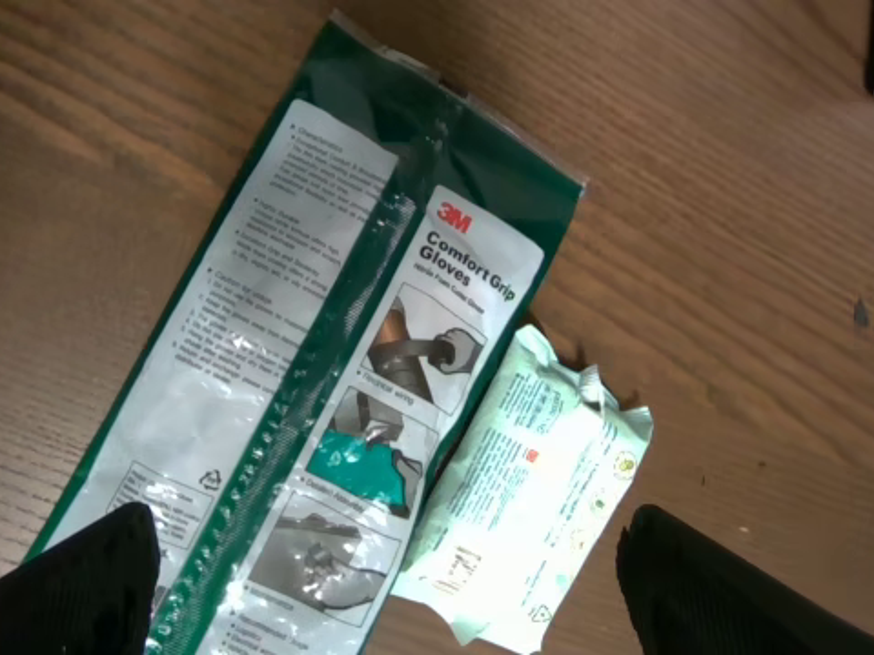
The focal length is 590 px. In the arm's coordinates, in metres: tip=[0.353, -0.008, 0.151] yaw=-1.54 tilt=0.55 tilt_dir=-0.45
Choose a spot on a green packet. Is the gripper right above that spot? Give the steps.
Green packet: pixel (281, 430)
Going straight down, the gripper lands at: (281, 419)
Offset right in the picture ≈ 0.000 m
Offset up in the picture ≈ -0.004 m
Picture right, in the arm's axes = (cos(yaw), sin(yaw)) = (cos(-1.54), sin(-1.54)) = (0.031, -1.000)
Picture up, in the arm's axes = (-sin(yaw), cos(yaw)) = (1.000, 0.031)
Move = offset right × picture right + offset up × picture up = 0.000 × (0.031, -1.000) + (-0.004) × (1.000, 0.031) = (-0.004, 0.000) m
Goal = tip + move = (0.353, -0.008) + (-0.004, 0.000) = (0.349, -0.008) m
Distance to move = √((-0.004)² + 0.000²) = 0.004 m
Lined up (within 0.02 m)? 0.004 < 0.02, so yes
